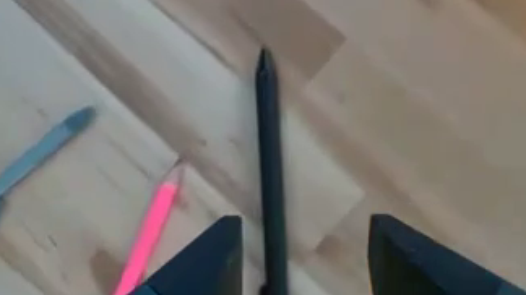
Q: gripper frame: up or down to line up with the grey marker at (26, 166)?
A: down
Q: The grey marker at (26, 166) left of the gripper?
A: yes
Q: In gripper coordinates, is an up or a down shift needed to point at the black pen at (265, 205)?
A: down
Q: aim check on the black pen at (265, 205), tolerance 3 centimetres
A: no
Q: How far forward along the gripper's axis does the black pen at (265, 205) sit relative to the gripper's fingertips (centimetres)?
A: 11.1 centimetres
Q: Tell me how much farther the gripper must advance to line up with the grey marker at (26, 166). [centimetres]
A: 13.9 centimetres
